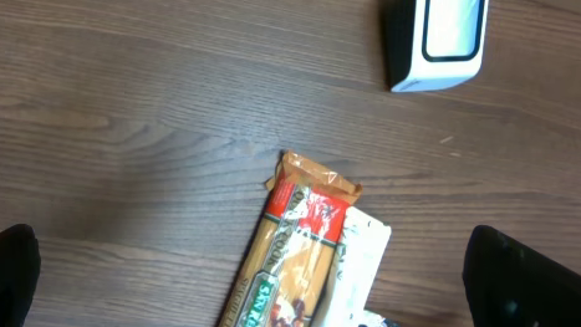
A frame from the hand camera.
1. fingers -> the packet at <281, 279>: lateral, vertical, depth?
Right by 35 mm, down by 260 mm, forward by 214 mm
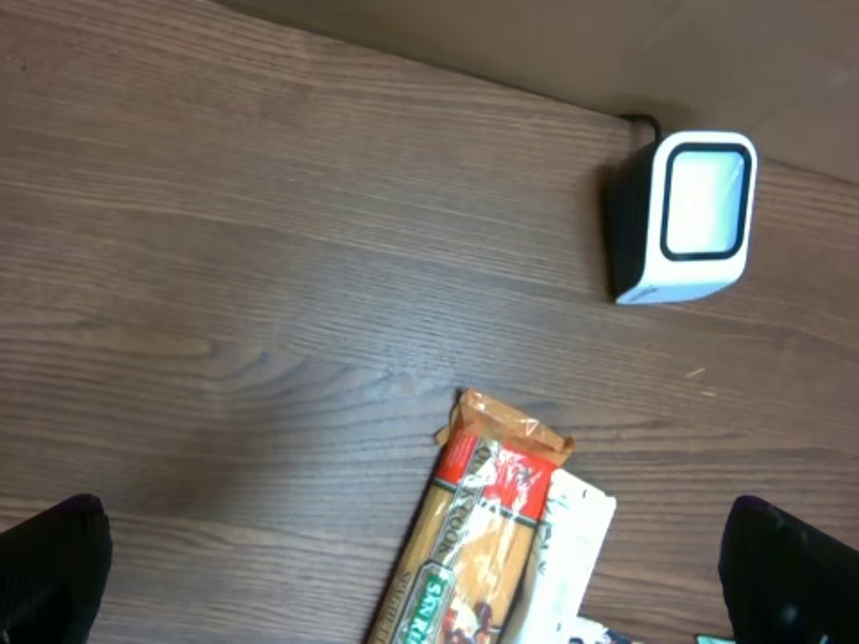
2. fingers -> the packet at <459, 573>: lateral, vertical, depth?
Right by 36 mm, down by 260 mm, forward by 215 mm
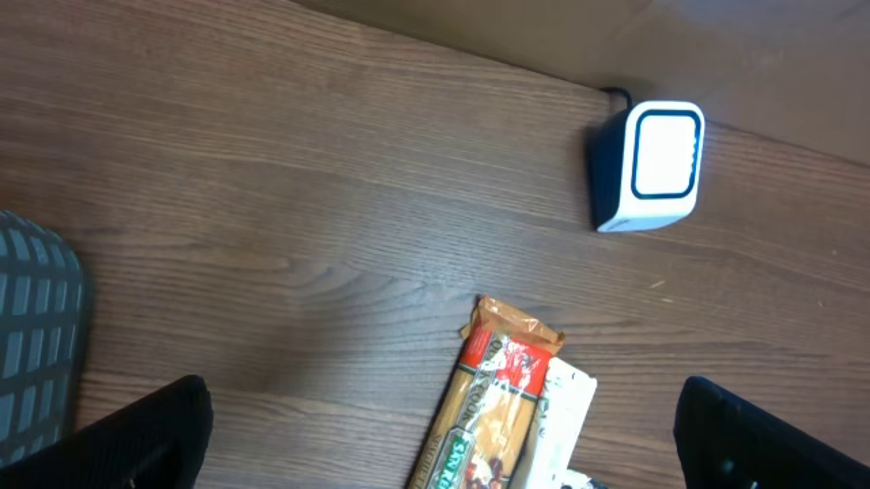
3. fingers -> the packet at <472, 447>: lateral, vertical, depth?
Right by 32 mm, down by 268 mm, forward by 208 mm
